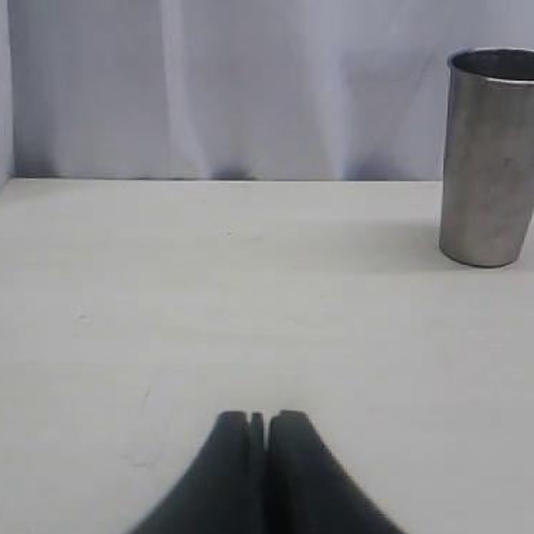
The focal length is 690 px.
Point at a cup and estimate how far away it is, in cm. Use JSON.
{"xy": [509, 95], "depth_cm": 44.9}
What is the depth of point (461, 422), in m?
0.389
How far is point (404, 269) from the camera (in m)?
0.530
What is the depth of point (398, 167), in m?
0.671
